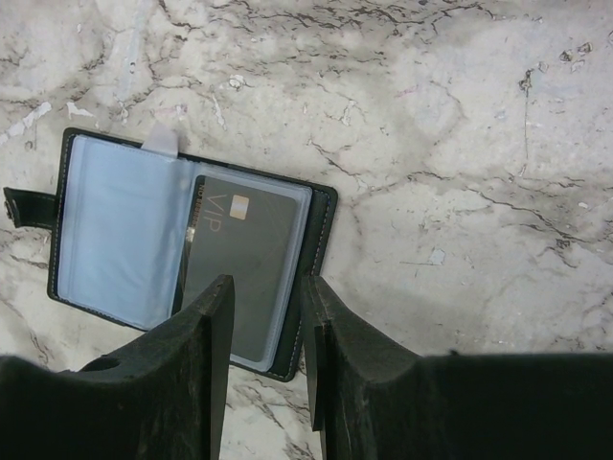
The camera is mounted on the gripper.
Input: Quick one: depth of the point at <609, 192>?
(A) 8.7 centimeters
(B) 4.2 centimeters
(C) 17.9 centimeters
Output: C
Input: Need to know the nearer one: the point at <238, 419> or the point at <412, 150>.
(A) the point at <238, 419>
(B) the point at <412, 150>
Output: B
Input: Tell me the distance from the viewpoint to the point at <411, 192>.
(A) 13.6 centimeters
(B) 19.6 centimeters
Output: B
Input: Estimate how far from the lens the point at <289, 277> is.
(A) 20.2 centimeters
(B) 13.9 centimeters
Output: A
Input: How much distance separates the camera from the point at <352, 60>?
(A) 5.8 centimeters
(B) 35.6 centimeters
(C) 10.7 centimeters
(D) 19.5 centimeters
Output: D
